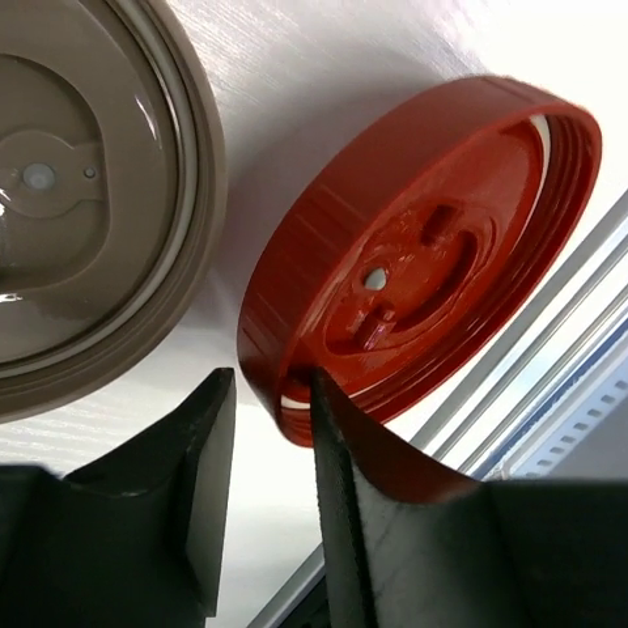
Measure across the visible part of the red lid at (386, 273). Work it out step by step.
Actual size ≈ 9.4 cm
Endpoints: (262, 398), (561, 99)
Size in pixels = √((561 − 262)² + (398 − 99)²) = 423 px
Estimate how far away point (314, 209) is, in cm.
10.9
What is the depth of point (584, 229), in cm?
20.2
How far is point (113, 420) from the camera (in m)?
0.166
